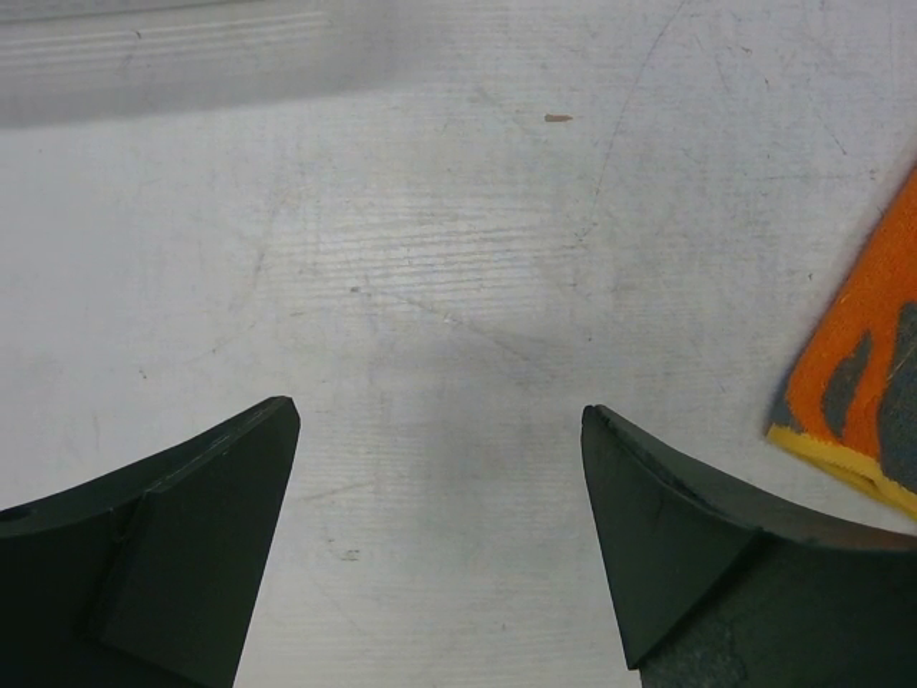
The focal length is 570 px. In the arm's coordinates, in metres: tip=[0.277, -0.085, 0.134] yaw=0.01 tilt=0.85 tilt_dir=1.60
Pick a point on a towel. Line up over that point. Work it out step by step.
Towel: at (846, 409)
Spot straight below the gripper: (454, 377)
Error right in the picture ≈ 0.174 m
Error up in the picture ≈ -0.011 m
Picture right, in the arm's axes = (cos(yaw), sin(yaw)) = (cos(0.01), sin(0.01)) = (1.000, 0.010)
Picture up, in the arm's axes = (-sin(yaw), cos(yaw)) = (-0.010, 1.000)
Move = error right × picture right + error up × picture up = 0.174 × (1.000, 0.010) + (-0.011) × (-0.010, 1.000) = (0.174, -0.009) m
Goal = tip + move = (0.277, -0.085) + (0.174, -0.009) = (0.451, -0.094) m
Length of the move = √(0.174² + (-0.009)²) = 0.174 m
Already lined up (within 0.02 m)? 0.174 ≥ 0.02, so no
